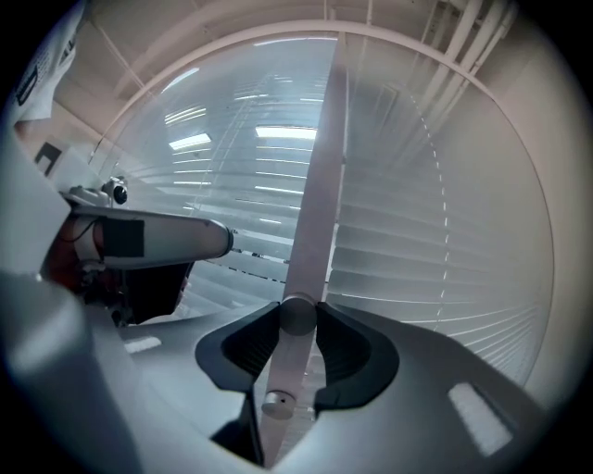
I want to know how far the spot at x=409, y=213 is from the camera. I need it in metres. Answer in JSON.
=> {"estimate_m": 0.147}
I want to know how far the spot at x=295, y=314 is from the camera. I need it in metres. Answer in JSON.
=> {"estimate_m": 0.106}
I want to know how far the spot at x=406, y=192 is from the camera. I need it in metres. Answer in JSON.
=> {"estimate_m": 0.152}
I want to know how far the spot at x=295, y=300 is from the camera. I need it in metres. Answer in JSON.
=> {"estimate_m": 0.107}
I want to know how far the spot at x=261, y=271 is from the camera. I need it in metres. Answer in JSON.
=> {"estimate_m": 0.160}
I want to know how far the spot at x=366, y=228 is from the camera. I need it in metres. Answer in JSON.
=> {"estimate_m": 0.145}
